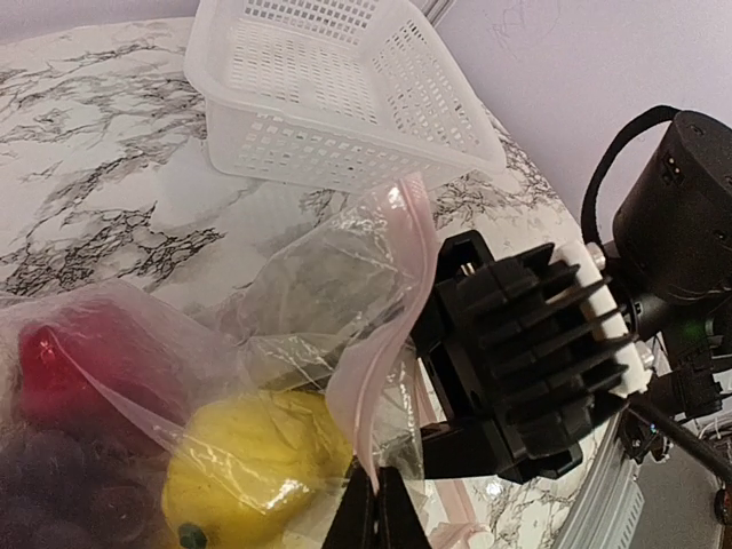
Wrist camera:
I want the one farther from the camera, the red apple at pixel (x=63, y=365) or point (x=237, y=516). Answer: The red apple at pixel (x=63, y=365).
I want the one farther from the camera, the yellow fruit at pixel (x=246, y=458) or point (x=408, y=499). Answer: The yellow fruit at pixel (x=246, y=458).
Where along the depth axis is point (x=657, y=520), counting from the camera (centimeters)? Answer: 36.7 cm.
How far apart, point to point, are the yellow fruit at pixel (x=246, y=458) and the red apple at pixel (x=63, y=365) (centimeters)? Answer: 14.5 cm.
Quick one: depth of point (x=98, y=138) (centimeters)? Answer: 24.1 cm.
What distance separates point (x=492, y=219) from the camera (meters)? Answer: 0.452 m.
